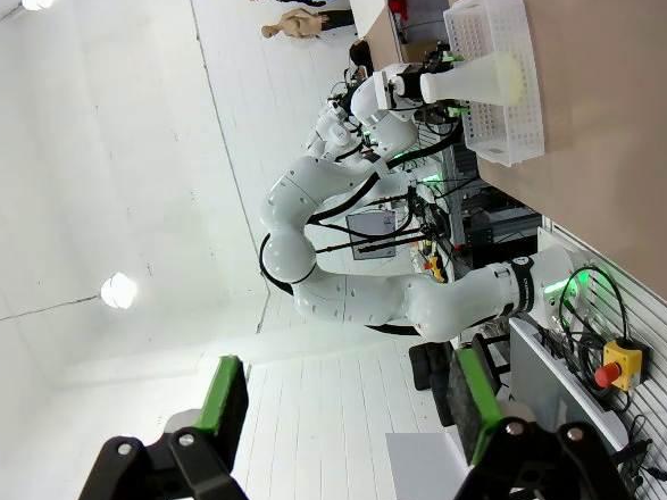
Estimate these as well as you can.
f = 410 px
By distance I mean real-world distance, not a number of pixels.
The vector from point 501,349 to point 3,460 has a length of 4.80 m.
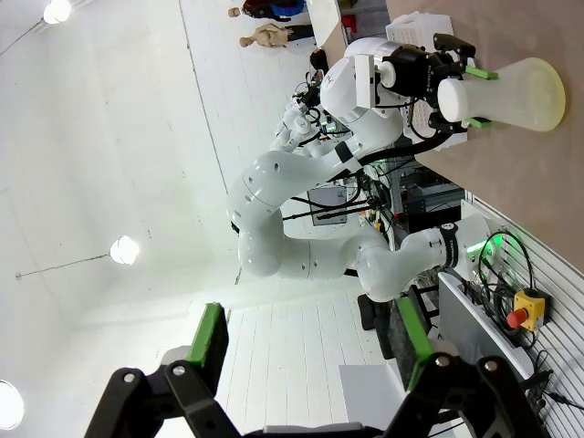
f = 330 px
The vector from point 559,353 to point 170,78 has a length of 4.68 m.
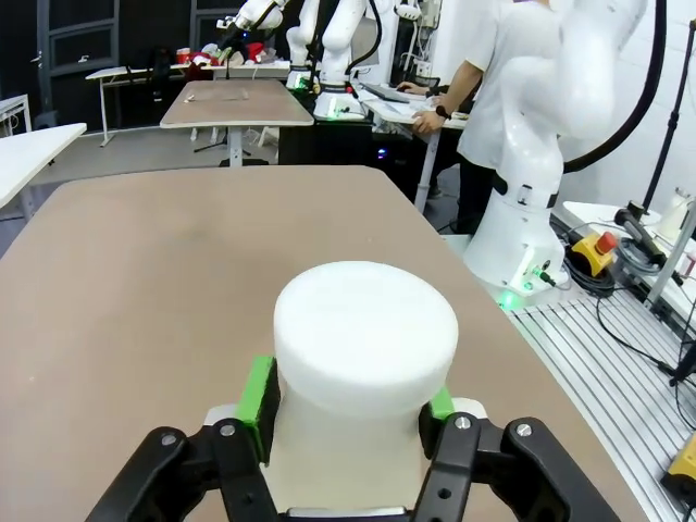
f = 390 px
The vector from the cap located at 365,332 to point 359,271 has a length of 0.03 m.
